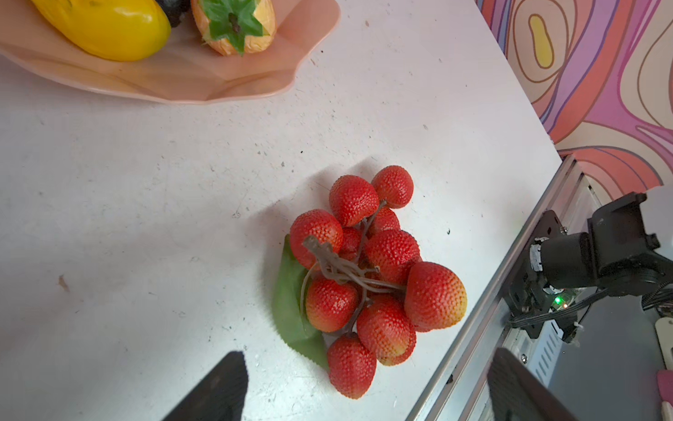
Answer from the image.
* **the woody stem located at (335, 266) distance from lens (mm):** 174
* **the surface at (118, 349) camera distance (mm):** 183
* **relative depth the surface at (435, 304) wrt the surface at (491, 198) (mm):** -212
